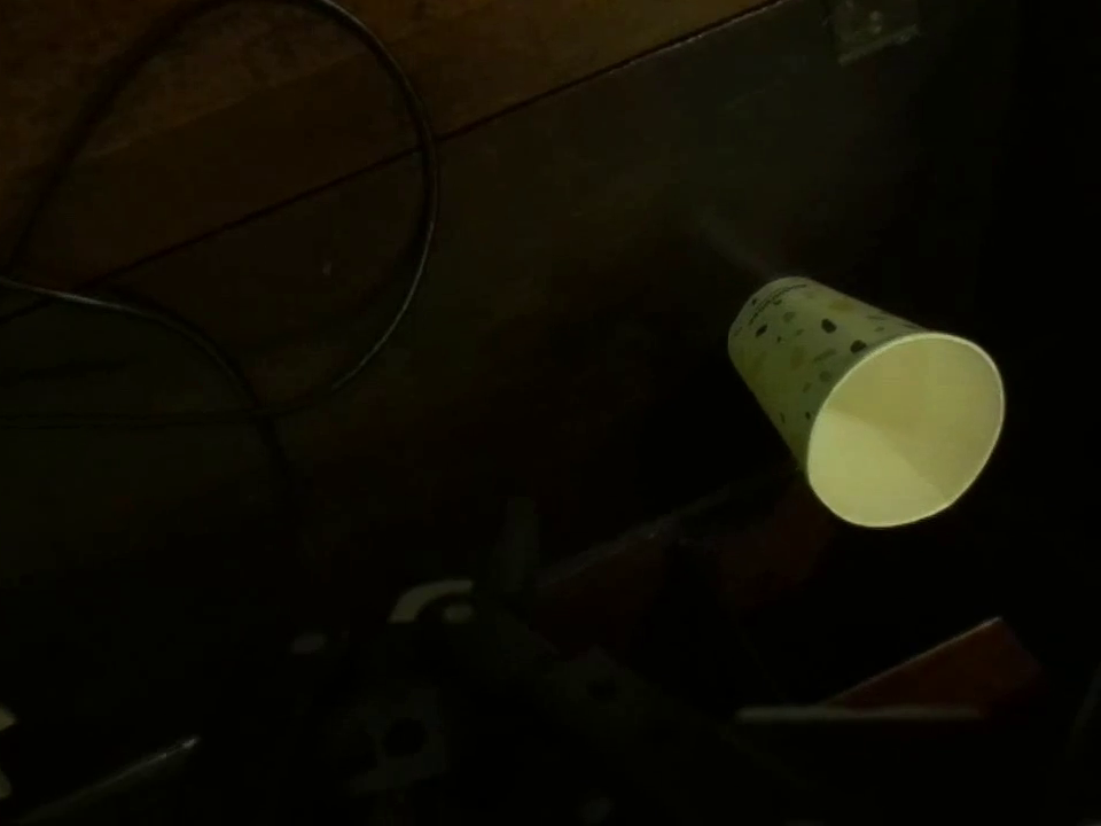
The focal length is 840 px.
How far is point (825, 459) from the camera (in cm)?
35.4
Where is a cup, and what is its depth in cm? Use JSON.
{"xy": [879, 391], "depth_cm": 37.2}
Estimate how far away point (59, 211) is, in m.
0.312
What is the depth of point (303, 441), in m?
0.380
